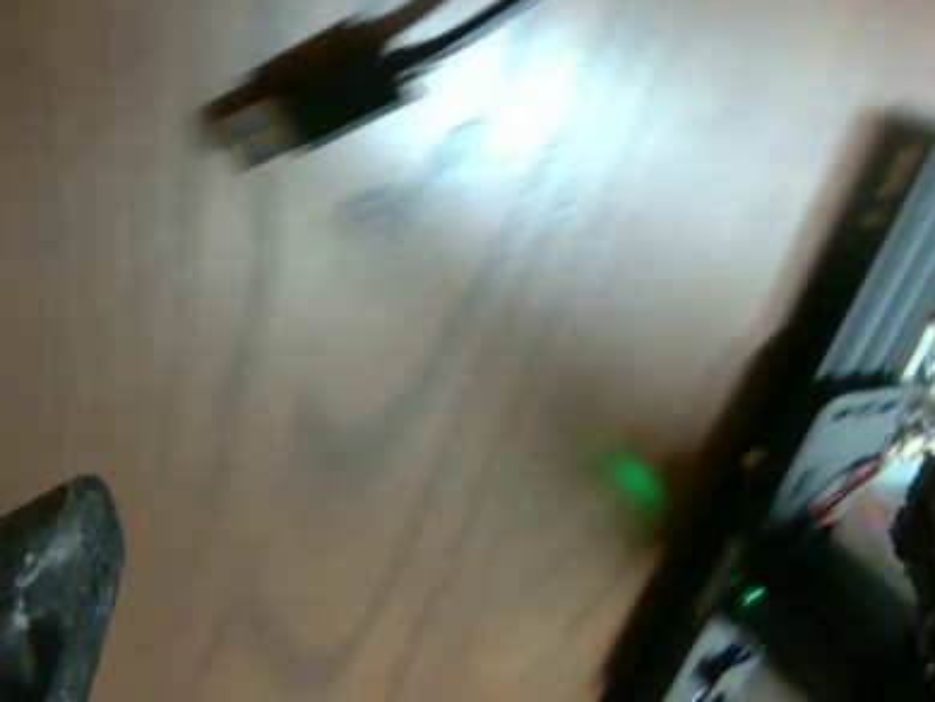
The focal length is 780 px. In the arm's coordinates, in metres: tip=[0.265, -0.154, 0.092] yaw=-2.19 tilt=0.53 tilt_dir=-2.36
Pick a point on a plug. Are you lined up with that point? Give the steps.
Plug: pixel (325, 87)
Spot straight below the gripper: (260, 221)
Error right in the image ≈ 0.018 m
Error up in the image ≈ 0.029 m
Image right, in the arm's axes = (cos(yaw), sin(yaw)) = (cos(-2.19), sin(-2.19)) = (-0.580, -0.814)
Image up, in the arm's axes = (-sin(yaw), cos(yaw)) = (0.814, -0.580)
Move = error right × image right + error up × image up = 0.018 × (-0.580, -0.814) + 0.029 × (0.814, -0.580) = (0.013, -0.031) m
New position = tip + move = (0.265, -0.154) + (0.013, -0.031) = (0.278, -0.185) m
Distance to move = √(0.013² + (-0.031)²) = 0.034 m
Lined up (within 0.02 m)? 0.034 ≥ 0.02, so no
